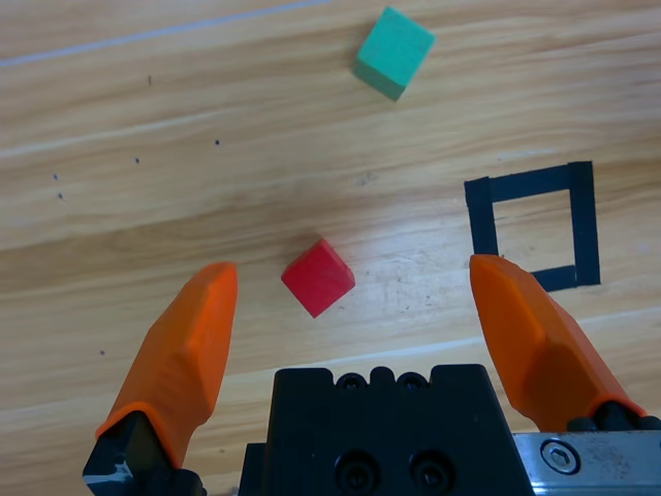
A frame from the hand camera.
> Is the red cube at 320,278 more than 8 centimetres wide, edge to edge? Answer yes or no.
No
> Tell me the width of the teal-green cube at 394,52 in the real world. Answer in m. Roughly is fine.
The teal-green cube at 394,52: about 0.04 metres.
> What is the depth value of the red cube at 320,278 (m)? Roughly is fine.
Depth: 0.30 metres.
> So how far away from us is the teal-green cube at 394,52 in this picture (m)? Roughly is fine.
Roughly 0.27 metres.
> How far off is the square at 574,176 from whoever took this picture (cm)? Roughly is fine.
Roughly 32 centimetres from the viewpoint.
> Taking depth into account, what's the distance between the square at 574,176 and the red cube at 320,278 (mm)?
Straight line: 220 millimetres.
